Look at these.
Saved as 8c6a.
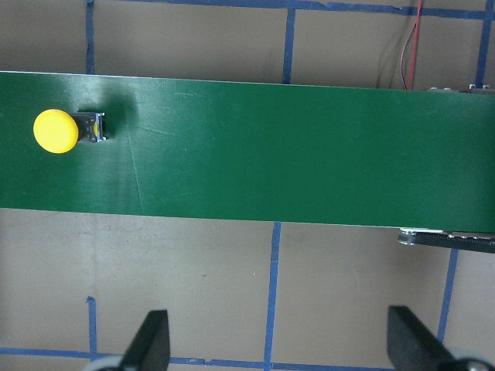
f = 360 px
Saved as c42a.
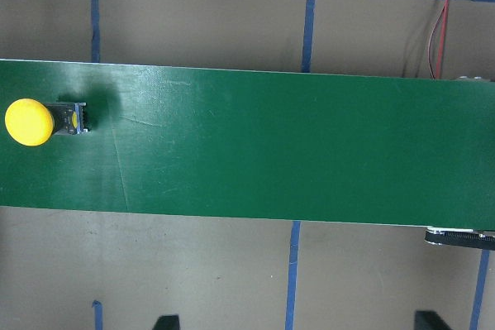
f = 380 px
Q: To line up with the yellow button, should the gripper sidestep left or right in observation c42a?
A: left
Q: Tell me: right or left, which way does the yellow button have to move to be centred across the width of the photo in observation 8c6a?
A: right
